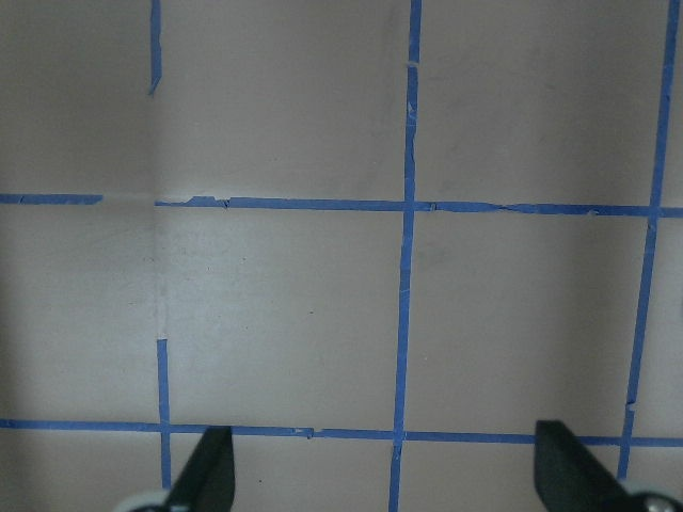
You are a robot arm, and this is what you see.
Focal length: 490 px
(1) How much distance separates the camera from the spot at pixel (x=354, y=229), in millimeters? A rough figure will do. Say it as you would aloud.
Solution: four hundred eighty-eight millimetres
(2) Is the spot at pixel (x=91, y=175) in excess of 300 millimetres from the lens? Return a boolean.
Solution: true
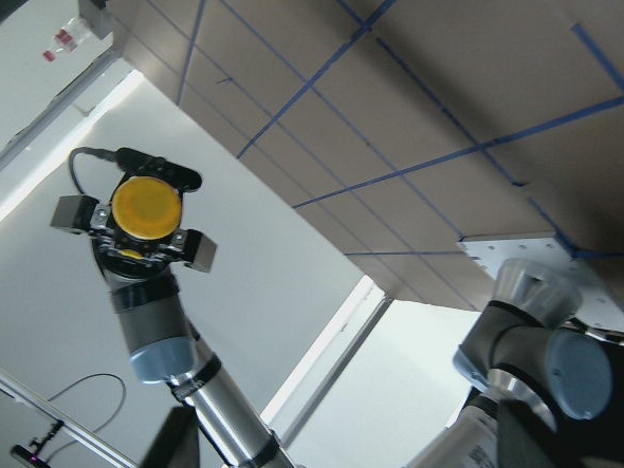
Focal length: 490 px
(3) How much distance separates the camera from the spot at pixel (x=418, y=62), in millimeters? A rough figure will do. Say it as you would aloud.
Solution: six hundred fifty-eight millimetres
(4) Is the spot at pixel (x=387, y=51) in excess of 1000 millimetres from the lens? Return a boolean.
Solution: false
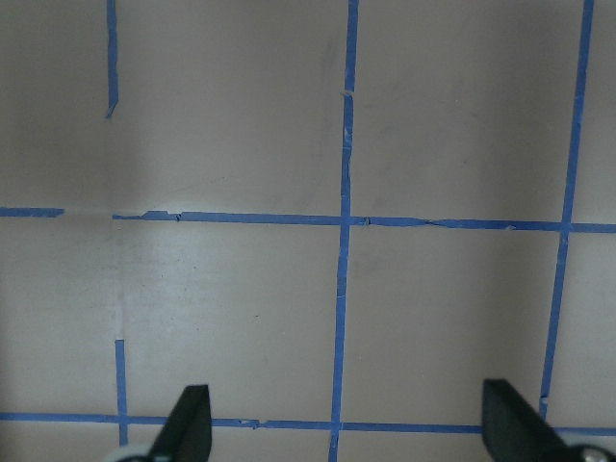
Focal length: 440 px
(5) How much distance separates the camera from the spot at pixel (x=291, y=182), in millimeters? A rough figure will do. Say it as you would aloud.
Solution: four hundred seventy-four millimetres
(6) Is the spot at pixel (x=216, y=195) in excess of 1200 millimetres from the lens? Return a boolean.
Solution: false
